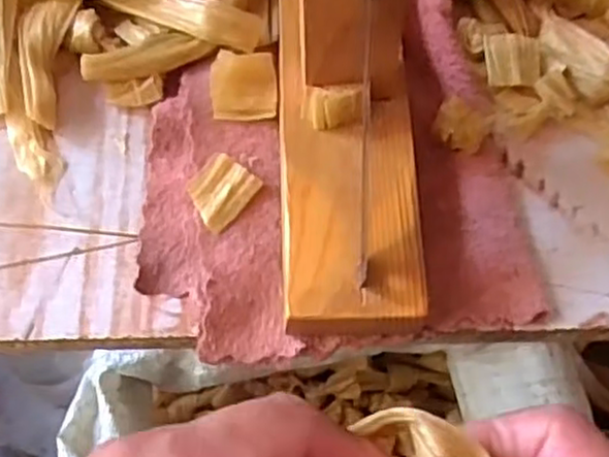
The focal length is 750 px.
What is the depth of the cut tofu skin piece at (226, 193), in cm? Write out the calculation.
Edges: (252, 172), (205, 227)
Real span ≈ 2.7 cm
Apparent span = √((252 − 205)² + (227 − 172)²) = 72 px
Depth = focal length × real span ÷ apparent span = 750 × 2.7 ÷ 72 = 28.1 cm
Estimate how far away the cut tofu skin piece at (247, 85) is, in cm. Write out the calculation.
Edges: (243, 54), (243, 121)
Real span ≈ 2.6 cm
Apparent span = 121 − 54 = 67 px
Depth = focal length × real span ÷ apparent span = 750 × 2.6 ÷ 67 = 29.1 cm
